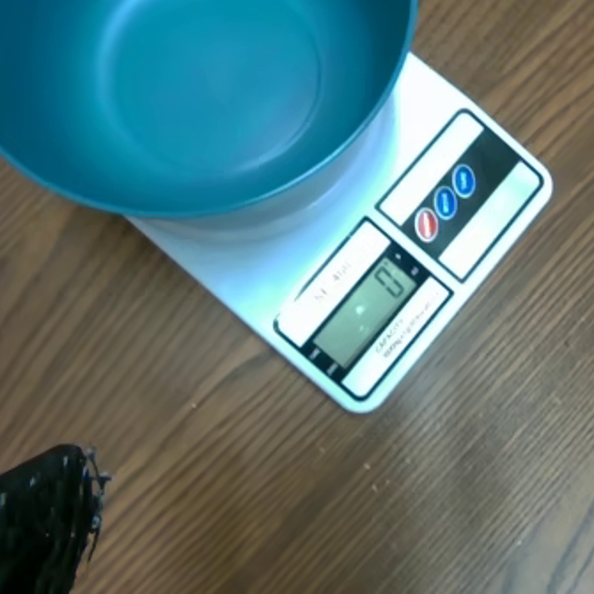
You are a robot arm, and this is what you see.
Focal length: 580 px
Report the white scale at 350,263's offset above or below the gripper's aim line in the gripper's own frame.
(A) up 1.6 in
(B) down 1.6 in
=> B
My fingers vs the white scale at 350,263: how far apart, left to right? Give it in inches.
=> Left 0.4 in.
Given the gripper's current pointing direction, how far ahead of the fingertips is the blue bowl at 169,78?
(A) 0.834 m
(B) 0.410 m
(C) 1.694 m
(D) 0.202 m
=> D
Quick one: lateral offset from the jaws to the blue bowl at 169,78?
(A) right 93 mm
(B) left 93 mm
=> B
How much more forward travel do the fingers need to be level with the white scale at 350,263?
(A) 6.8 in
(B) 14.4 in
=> A
